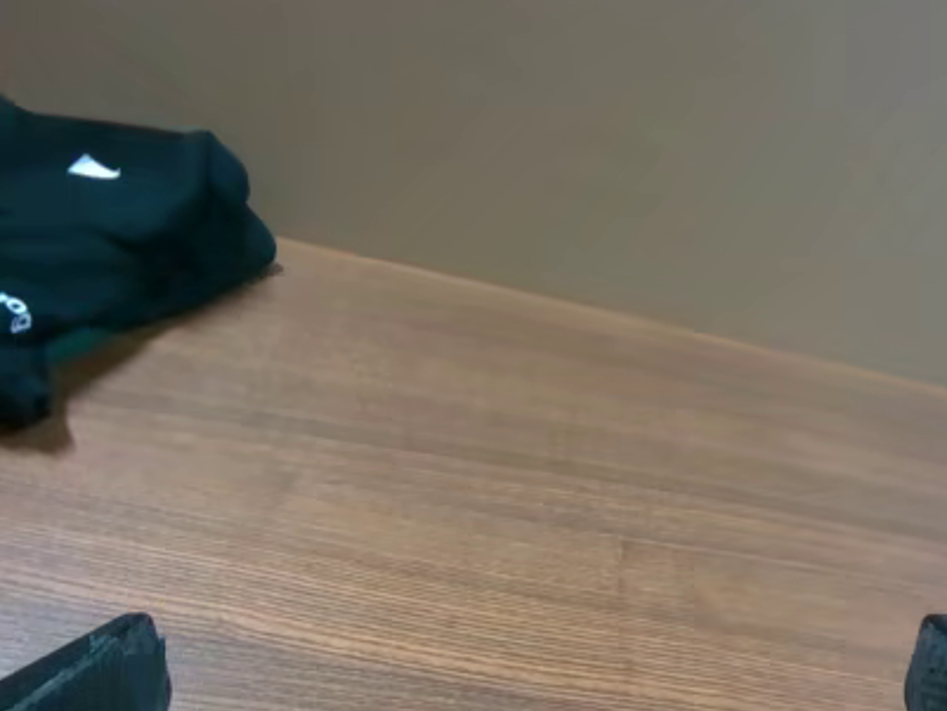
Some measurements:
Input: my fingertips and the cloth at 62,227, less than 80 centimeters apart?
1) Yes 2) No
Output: 1
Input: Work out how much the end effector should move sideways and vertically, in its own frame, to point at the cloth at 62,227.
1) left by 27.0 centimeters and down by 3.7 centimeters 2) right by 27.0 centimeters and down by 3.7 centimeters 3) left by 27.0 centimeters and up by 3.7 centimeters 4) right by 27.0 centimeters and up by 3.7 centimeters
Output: 1
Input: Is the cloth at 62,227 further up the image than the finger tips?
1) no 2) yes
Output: 2
